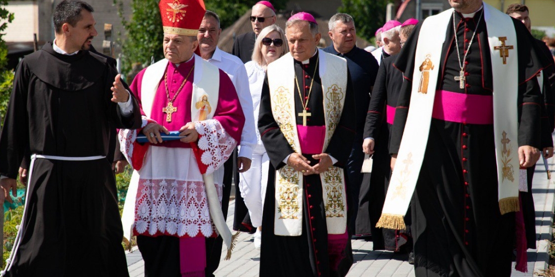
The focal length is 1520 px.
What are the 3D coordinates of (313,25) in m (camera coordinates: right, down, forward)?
(0.26, -0.83, 11.12)

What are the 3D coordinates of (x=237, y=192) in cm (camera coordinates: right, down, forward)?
(-39, 53, 1484)

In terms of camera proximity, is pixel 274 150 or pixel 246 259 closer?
pixel 274 150

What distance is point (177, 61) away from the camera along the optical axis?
35.4 ft

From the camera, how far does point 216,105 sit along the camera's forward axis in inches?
430

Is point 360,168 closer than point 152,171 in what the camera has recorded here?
No

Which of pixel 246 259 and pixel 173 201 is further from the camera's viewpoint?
pixel 246 259

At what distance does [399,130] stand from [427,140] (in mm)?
410

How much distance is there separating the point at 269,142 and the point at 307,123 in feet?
1.03

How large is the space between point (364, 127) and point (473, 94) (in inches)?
209

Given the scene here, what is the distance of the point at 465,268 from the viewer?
32.1 feet

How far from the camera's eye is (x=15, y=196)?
11.8 meters

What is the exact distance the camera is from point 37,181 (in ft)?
31.8

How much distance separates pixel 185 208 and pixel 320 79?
1.38 m

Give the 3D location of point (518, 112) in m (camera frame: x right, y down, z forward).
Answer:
(1.55, -0.17, 9.81)

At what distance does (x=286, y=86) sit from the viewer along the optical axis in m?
10.9

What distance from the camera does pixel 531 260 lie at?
13.6 metres

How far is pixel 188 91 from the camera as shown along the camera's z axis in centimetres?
1071

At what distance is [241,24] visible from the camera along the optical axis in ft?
242

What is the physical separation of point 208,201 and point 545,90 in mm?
3438

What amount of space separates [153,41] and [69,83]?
137 ft
